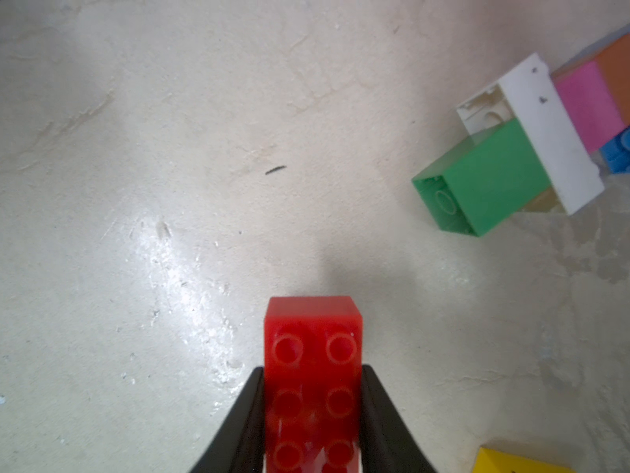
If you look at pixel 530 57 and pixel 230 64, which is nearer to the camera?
pixel 530 57

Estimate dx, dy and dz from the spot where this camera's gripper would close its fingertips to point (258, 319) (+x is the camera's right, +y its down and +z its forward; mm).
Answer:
(-31, -8, 50)

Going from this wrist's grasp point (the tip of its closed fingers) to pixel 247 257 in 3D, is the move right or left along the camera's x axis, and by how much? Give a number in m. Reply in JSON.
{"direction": "left", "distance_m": 0.036}

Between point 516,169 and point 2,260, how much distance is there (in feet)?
0.811

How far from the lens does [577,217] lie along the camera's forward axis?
151 mm

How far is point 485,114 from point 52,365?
25.0 centimetres

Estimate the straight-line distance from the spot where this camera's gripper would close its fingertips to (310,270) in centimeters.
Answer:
5.9

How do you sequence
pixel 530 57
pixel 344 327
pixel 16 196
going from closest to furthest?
pixel 344 327 → pixel 530 57 → pixel 16 196

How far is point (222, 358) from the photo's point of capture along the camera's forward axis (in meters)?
0.146

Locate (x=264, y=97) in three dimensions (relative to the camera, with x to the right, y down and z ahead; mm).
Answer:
(-26, -66, 134)

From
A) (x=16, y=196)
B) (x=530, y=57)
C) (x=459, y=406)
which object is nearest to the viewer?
(x=530, y=57)

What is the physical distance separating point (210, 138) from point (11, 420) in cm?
17.6

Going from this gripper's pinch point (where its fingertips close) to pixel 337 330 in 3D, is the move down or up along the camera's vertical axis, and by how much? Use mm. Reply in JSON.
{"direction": "up", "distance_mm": 22}

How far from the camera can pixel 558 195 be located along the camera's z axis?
4.58 inches

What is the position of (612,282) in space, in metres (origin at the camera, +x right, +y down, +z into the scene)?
(0.175, 0.025, 0.157)

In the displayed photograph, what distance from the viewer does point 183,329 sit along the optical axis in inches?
5.64

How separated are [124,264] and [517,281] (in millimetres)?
216

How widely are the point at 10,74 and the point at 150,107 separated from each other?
2.56 inches

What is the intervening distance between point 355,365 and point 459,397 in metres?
0.114

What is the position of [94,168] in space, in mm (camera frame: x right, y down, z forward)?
(-110, -32, 132)

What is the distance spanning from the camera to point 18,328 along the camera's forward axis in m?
0.137

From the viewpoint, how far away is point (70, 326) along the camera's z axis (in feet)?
0.455

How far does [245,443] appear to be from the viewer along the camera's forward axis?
67 mm

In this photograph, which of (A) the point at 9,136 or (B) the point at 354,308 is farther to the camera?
(A) the point at 9,136

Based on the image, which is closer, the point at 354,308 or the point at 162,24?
the point at 354,308

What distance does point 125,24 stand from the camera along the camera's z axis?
0.126m

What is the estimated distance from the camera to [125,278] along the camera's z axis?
13.8 cm
